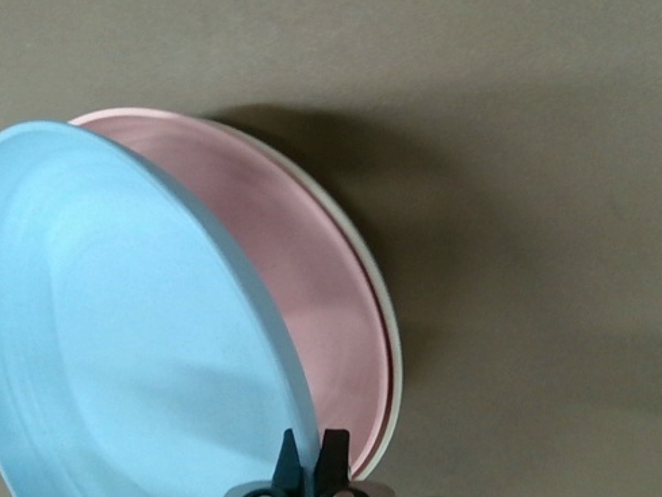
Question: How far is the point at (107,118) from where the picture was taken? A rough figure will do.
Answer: 21 centimetres

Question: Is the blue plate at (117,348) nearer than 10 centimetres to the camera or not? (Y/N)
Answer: N

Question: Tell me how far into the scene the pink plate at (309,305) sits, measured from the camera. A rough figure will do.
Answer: 20 centimetres

